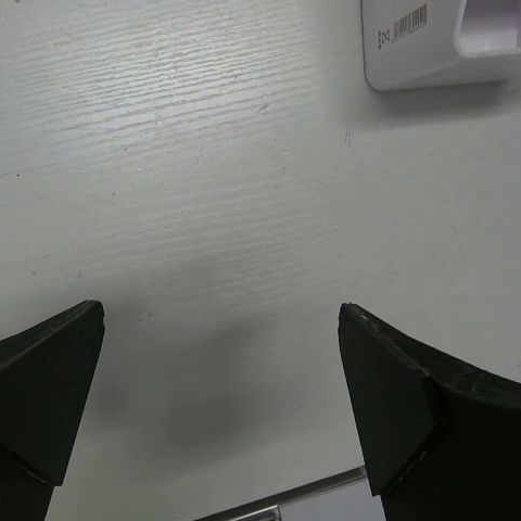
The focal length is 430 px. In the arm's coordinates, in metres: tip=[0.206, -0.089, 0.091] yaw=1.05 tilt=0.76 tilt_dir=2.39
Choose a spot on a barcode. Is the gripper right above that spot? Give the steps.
Barcode: pixel (414, 21)
Where the gripper would land: (193, 272)
Offset right in the picture ~ 0.087 m
Offset up in the picture ~ 0.111 m
Picture right, in the arm's axes = (cos(yaw), sin(yaw)) = (cos(1.05), sin(1.05)) = (0.498, 0.867)
Picture up, in the arm's axes = (-sin(yaw), cos(yaw)) = (-0.867, 0.498)
Move = offset right * picture right + offset up * picture up = 0.087 * (0.498, 0.867) + 0.111 * (-0.867, 0.498) = (-0.053, 0.131) m
Goal = tip + move = (0.206, -0.089) + (-0.053, 0.131) = (0.153, 0.042) m
Distance to move = sqrt((-0.053)**2 + 0.131**2) = 0.141 m
Lined up (within 0.02 m)? 0.141 >= 0.02, so no
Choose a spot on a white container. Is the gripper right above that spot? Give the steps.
White container: pixel (421, 42)
Where the gripper would land: (193, 272)
Offset right in the picture ~ 0.089 m
Offset up in the picture ~ 0.102 m
Picture right, in the arm's axes = (cos(yaw), sin(yaw)) = (cos(1.05), sin(1.05)) = (0.498, 0.867)
Picture up, in the arm's axes = (-sin(yaw), cos(yaw)) = (-0.867, 0.498)
Move = offset right * picture right + offset up * picture up = 0.089 * (0.498, 0.867) + 0.102 * (-0.867, 0.498) = (-0.044, 0.128) m
Goal = tip + move = (0.206, -0.089) + (-0.044, 0.128) = (0.162, 0.039) m
Distance to move = sqrt((-0.044)**2 + 0.128**2) = 0.135 m
Lined up (within 0.02 m)? 0.135 >= 0.02, so no
